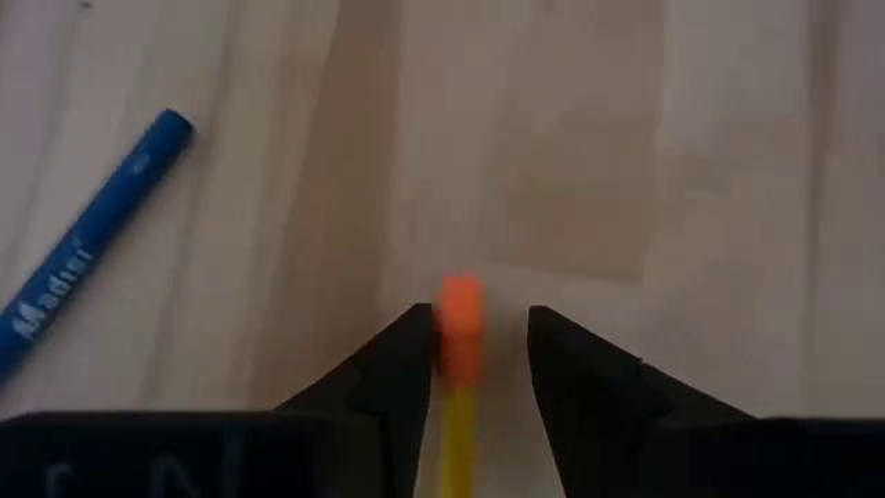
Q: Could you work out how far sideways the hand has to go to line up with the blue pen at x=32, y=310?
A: Left 4.0 inches.
